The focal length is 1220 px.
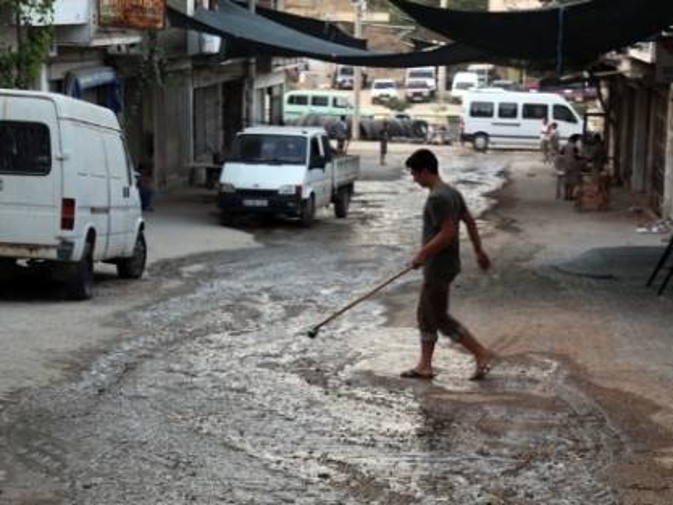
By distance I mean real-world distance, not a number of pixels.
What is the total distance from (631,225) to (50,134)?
1627 centimetres

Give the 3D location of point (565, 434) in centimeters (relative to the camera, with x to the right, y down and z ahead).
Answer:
(147, 117, 786)

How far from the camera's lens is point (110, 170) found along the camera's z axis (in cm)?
1383

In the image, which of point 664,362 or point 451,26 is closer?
point 664,362

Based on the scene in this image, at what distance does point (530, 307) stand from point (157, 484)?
25.5 ft

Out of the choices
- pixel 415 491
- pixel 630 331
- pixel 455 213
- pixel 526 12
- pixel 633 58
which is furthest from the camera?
pixel 633 58

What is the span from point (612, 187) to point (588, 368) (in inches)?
1032

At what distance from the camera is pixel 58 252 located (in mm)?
12419

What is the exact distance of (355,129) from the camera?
56.4 m

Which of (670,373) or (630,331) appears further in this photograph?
(630,331)

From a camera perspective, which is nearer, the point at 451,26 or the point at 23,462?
the point at 23,462

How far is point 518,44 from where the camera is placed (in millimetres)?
14455

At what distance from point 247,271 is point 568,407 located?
905 centimetres

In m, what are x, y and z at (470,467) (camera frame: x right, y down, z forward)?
(0.77, 1.24, 7.09)

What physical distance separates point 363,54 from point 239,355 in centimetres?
1157

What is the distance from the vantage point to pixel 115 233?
14261 millimetres

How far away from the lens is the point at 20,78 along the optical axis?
1714cm

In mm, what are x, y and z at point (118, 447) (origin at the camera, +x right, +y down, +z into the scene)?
(-1279, 1146, 7150)

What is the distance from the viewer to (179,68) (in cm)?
3125

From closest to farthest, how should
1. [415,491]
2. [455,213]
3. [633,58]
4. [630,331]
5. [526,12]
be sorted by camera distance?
[415,491] < [455,213] < [630,331] < [526,12] < [633,58]

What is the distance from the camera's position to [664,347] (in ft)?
35.9

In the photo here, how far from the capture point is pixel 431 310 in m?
9.48

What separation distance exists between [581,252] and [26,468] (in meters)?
14.1
